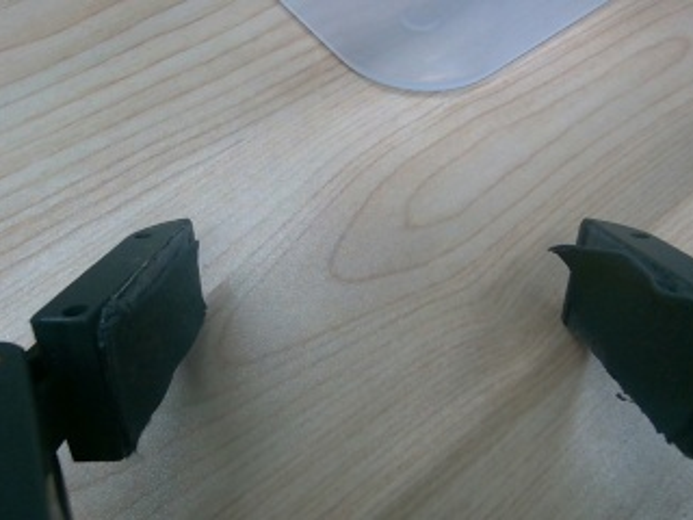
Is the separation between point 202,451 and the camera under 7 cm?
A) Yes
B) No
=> B) No
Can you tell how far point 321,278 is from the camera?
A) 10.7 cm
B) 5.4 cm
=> A) 10.7 cm
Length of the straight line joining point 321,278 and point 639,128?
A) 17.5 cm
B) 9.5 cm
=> B) 9.5 cm
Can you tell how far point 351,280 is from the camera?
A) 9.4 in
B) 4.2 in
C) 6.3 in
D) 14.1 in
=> B) 4.2 in
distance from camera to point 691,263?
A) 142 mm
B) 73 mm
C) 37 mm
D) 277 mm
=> B) 73 mm
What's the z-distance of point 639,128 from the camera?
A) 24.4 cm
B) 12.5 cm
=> B) 12.5 cm
